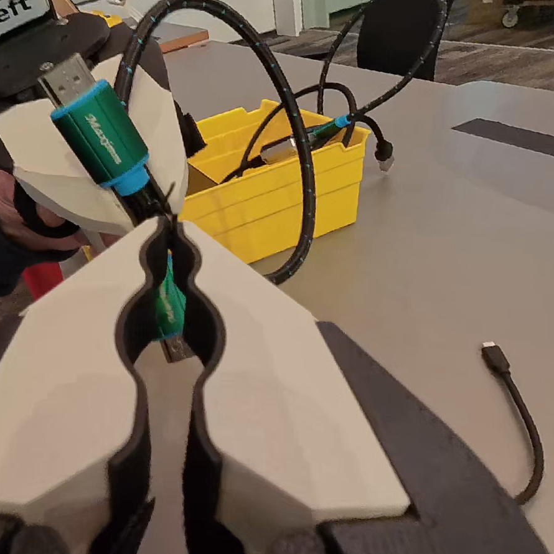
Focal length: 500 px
is the camera less than 200cm away from the grey table seen at (x=475, y=193)
yes
Which is the more faraway one, the point at (x=551, y=546) or the point at (x=405, y=357)?
the point at (x=405, y=357)
Is the point at (x=185, y=212) farther from the camera than the point at (x=93, y=351), or is it the other way around?
the point at (x=185, y=212)
